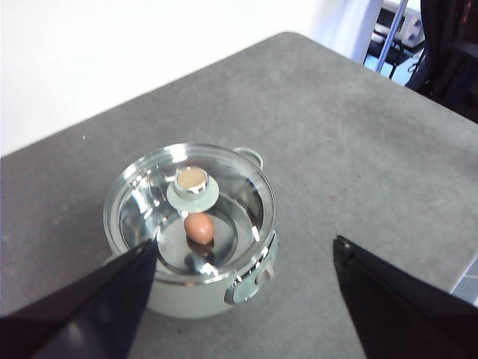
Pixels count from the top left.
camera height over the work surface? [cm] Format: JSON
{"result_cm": 53.4}
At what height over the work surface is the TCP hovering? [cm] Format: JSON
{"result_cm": 41.6}
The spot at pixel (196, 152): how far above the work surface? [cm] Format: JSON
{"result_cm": 13.2}
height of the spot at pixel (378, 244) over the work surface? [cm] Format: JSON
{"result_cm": 0.0}
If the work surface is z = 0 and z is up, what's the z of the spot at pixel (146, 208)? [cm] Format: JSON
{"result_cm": 8.0}
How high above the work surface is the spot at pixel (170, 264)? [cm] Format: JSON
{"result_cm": 2.0}
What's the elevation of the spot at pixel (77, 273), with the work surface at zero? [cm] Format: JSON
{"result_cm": 0.0}
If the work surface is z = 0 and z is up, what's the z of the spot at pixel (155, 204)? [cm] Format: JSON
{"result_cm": 7.1}
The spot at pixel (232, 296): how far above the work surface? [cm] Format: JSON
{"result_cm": 8.2}
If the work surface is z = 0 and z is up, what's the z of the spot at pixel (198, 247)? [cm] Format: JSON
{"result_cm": 2.2}
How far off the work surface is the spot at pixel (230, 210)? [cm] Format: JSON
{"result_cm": 4.2}
